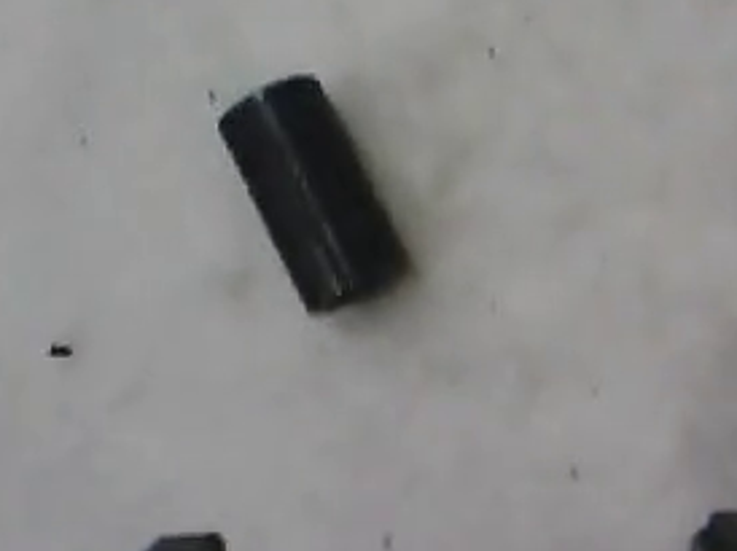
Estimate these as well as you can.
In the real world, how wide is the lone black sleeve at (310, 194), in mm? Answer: 19mm.
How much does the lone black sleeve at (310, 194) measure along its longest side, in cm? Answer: 4.0cm.
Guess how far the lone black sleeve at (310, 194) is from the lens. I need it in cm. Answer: 21.9cm.
